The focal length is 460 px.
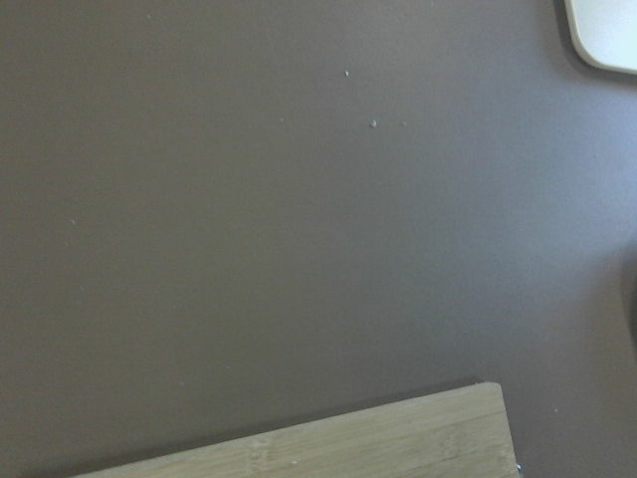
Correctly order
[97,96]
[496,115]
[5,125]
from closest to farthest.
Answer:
[5,125]
[97,96]
[496,115]

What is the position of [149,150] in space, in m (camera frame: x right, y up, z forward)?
(-0.117, 0.063, 0.320)

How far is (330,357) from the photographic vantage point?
0.33 metres

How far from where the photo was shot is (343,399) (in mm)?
328

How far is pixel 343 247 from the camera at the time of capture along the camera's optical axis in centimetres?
35.2

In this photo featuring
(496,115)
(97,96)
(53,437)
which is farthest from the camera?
(496,115)

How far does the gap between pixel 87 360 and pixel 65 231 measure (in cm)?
8.2

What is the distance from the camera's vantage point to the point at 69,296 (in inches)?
11.29

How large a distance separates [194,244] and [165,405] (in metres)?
0.10

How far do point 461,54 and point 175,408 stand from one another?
0.38 metres

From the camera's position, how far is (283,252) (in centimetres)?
33.6

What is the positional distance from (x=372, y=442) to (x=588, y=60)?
0.44 meters

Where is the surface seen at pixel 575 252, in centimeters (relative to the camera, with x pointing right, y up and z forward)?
(23.6, -1.0, 42.6)

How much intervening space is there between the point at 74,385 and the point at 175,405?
6.1 cm

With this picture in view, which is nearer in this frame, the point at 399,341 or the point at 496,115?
the point at 399,341

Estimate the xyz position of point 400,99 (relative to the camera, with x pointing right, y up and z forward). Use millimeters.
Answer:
(70, 122, 396)

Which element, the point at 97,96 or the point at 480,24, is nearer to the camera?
the point at 97,96

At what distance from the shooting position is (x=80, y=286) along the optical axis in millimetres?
290

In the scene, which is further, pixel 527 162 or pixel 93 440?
pixel 527 162

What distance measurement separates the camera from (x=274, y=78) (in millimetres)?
362

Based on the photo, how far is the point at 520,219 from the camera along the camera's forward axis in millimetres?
412

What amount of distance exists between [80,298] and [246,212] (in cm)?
12.0

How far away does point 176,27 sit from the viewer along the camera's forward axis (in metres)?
0.35
